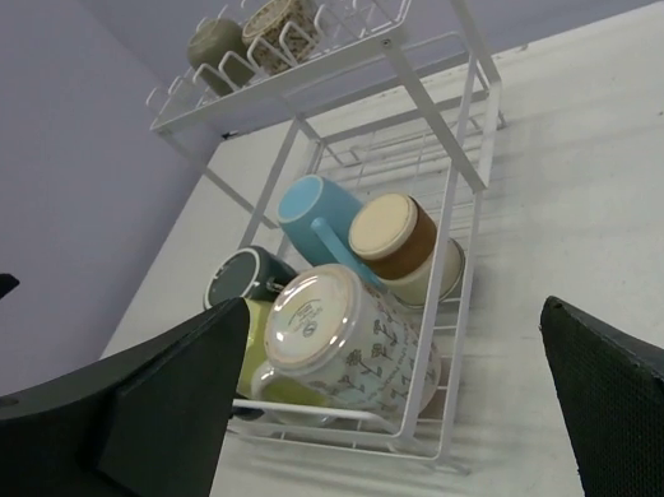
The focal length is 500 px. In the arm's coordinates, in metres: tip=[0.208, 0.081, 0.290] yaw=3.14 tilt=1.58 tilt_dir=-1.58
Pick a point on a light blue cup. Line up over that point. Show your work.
Light blue cup: at (316, 212)
Spot straight below the gripper: (617, 491)
Error right in the picture ≈ -0.166 m
Error up in the picture ≈ 0.219 m
Picture right, in the arm's axes = (cos(yaw), sin(yaw)) = (cos(3.14), sin(3.14)) = (-1.000, 0.002)
Picture up, in the arm's axes = (-sin(yaw), cos(yaw)) = (-0.002, -1.000)
Move = error right * picture right + error up * picture up = -0.166 * (-1.000, 0.002) + 0.219 * (-0.002, -1.000) = (0.166, -0.219) m
New position = tip + move = (0.208, 0.081) + (0.166, -0.219) = (0.374, -0.138) m
Distance to move = sqrt(0.166^2 + (-0.219)^2) = 0.275 m
Lined up before moving (within 0.02 m)? 0.275 >= 0.02, so no
